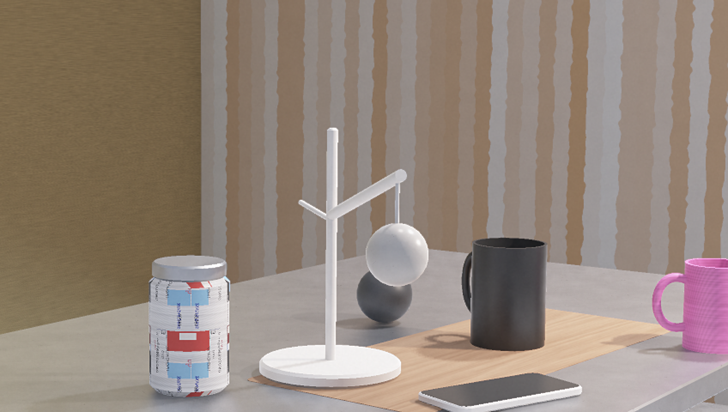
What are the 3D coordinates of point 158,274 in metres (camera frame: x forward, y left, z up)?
(1.443, 0.194, -0.065)

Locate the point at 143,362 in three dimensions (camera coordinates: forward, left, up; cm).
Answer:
(158.9, 22.9, -16.3)

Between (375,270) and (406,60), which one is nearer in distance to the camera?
(375,270)

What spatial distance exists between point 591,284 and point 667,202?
2897 millimetres

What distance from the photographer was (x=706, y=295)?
1.660m

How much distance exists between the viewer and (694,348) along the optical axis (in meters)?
1.675

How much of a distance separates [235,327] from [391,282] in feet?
1.485

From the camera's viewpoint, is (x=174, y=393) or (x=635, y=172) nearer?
(x=174, y=393)

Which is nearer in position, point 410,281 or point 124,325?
point 410,281

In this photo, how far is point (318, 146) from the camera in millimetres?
5603

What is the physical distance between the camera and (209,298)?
1.437 metres

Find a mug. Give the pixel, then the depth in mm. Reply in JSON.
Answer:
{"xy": [700, 305], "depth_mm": 1665}

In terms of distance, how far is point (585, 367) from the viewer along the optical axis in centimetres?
158.9

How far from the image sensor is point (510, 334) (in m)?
1.659

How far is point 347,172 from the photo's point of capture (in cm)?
554.7

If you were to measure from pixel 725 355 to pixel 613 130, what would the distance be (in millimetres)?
3380

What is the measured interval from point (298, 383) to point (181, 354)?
12.3 cm

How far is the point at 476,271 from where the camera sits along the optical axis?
167.6 cm
